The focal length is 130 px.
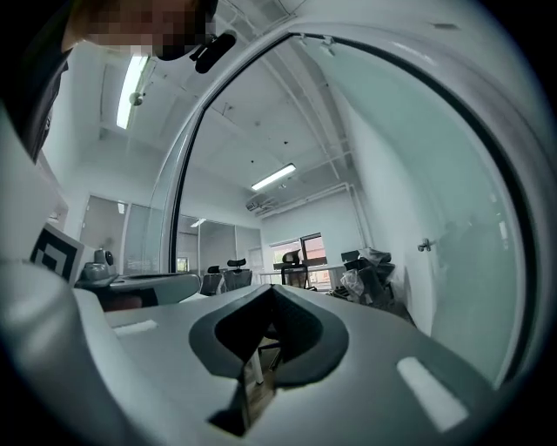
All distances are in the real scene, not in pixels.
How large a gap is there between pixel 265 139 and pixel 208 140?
1395mm

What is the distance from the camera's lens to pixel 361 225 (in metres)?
3.422

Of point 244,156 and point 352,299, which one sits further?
point 244,156

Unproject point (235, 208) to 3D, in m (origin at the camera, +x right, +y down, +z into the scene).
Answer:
(-1.500, -0.453, 4.658)

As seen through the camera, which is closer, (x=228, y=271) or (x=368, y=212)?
(x=228, y=271)

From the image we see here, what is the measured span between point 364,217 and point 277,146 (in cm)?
311.2

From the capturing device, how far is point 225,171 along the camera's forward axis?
379.3 cm

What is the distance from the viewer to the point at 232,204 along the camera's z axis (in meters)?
4.605

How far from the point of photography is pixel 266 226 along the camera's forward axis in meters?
5.544

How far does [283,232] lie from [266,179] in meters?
2.507

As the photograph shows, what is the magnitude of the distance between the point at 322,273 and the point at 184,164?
14.134 feet

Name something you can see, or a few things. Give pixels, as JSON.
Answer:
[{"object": "small metal knob", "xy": [424, 247]}]

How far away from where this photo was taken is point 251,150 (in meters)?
3.161

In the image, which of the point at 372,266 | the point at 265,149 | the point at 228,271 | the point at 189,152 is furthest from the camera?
the point at 265,149

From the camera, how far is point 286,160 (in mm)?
3612

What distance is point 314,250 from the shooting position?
14.194ft

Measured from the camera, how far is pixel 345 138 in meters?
2.700

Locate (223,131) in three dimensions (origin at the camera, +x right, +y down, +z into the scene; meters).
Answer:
(-1.210, -2.022, 2.532)
